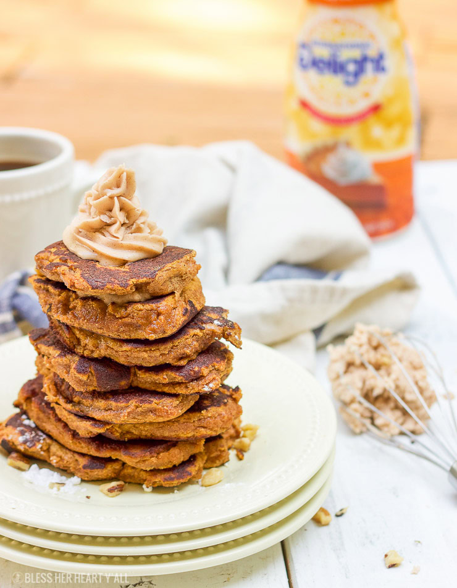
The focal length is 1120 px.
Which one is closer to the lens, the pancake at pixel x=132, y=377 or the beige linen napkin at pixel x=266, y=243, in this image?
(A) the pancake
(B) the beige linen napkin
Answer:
A
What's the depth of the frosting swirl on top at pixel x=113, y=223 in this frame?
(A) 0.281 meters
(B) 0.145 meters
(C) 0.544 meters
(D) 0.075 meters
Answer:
C
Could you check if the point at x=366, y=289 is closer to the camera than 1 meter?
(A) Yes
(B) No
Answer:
A
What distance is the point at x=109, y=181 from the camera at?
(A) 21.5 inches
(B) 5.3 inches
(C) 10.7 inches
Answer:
A
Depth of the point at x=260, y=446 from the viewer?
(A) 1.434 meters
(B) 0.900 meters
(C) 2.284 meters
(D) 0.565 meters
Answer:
D
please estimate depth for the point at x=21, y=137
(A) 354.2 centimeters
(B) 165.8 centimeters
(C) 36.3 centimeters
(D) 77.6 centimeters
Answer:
D
